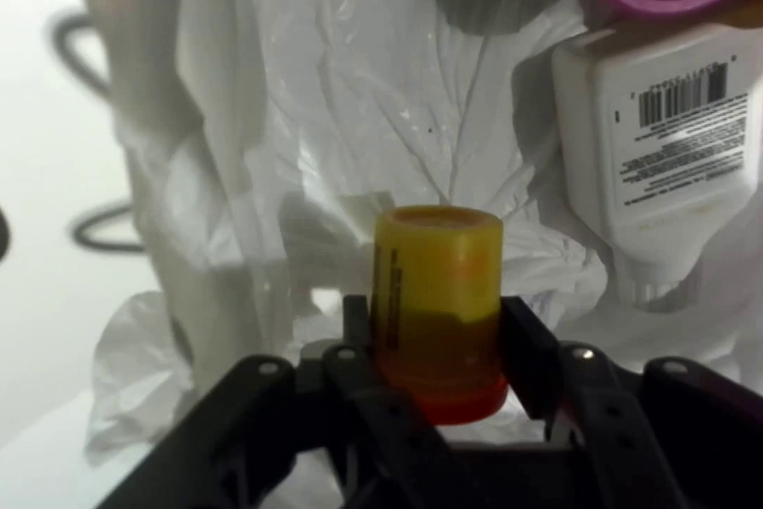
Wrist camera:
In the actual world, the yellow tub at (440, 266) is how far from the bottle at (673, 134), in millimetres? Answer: 93 millimetres
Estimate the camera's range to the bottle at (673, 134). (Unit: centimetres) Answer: 16.3 centimetres
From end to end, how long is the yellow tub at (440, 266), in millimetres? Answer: 62 millimetres
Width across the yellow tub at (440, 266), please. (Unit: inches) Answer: 1.4 inches
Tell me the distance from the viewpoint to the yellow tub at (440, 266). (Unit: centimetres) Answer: 13.6 centimetres
